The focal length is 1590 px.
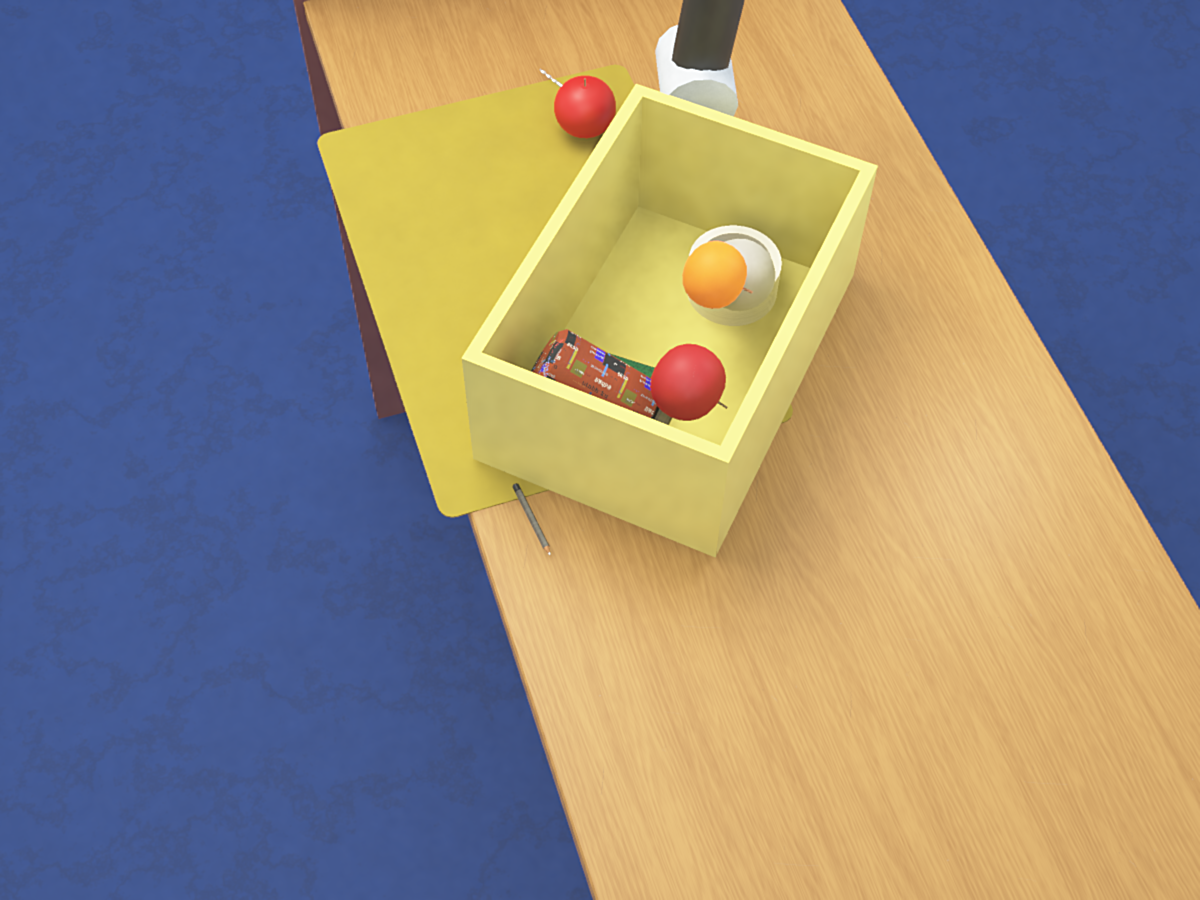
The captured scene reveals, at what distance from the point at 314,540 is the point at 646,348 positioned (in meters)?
1.080

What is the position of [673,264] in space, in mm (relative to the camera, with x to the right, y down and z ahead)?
(79, -199, 1701)

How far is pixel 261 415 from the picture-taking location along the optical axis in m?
2.690

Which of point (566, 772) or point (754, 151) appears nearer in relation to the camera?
point (566, 772)

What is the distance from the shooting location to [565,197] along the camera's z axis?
1.531m

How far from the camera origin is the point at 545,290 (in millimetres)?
1542

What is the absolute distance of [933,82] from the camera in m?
3.123

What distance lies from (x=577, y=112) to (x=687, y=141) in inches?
7.07

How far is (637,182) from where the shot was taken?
170.6cm

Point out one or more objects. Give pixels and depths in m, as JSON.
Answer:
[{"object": "pencil", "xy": [531, 517], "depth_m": 1.528}]

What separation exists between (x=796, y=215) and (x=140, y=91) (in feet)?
6.166

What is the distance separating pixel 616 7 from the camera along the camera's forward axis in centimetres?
192.2

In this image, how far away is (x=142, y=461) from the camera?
2.640 meters

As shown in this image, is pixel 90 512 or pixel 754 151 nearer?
pixel 754 151

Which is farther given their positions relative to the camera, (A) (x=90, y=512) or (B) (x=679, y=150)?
(A) (x=90, y=512)

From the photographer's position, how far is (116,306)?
2813 mm

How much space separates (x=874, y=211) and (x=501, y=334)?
0.510 m

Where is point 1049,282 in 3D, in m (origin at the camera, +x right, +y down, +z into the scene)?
(0.809, -0.301, 2.855)
